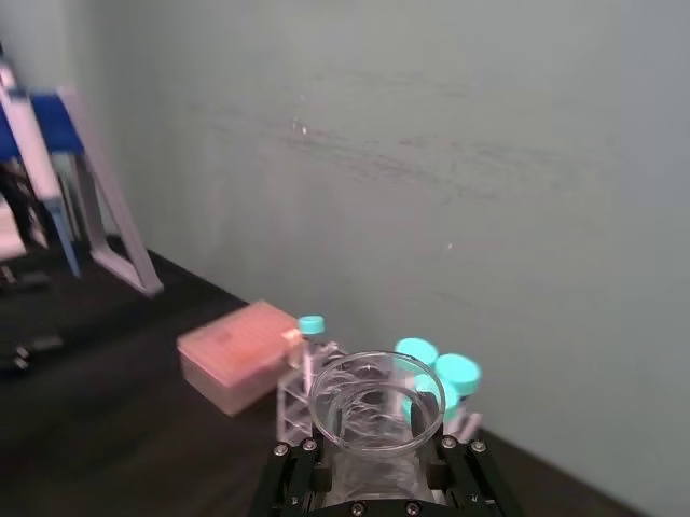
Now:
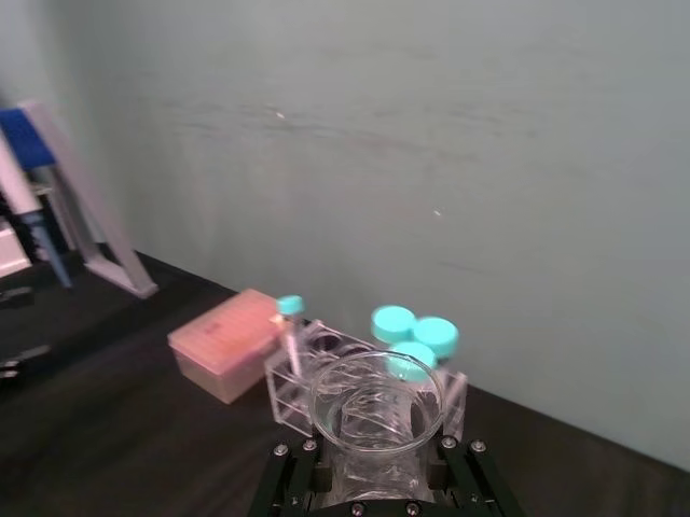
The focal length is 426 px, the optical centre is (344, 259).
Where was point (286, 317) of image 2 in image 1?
[305, 336]
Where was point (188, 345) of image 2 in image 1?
[197, 351]
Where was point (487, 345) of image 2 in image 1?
[482, 382]
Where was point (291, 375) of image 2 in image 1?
[303, 395]
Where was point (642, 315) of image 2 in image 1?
[640, 371]
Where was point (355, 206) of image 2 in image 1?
[367, 229]
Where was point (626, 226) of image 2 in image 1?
[635, 283]
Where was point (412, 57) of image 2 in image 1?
[444, 93]
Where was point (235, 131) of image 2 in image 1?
[256, 140]
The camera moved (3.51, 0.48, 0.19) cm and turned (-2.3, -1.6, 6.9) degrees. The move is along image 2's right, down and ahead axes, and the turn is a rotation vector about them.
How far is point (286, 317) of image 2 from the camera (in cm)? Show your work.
In image 1: (305, 336)
Lens distortion: small
With the camera's turn undone = (305, 336) rotated by (2.3, 1.6, -6.9) degrees = (326, 322)
Disparity in x = 326 - 286 = 40 px
Pixels from centre = 326 - 344 = -18 px
Depth = (focal length × move right - pixels from centre × move ahead) / disparity = (426 × 3.51 - (-18) × 0.19) / 40 = (1495.26 - (-3.42)) / 40 = 1498.68 / 40 = 37.5 cm
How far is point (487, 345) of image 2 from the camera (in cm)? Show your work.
In image 1: (482, 382)
Lens distortion: small
With the camera's turn undone = (482, 382) rotated by (2.3, 1.6, -6.9) degrees = (507, 347)
Disparity in x = 507 - 487 = 20 px
Pixels from centre = 507 - 344 = 163 px
Depth = (focal length × move right - pixels from centre × move ahead) / disparity = (426 × 3.51 - 163 × 0.19) / 20 = (1495.26 - 30.97) / 20 = 1464.29 / 20 = 73.2 cm
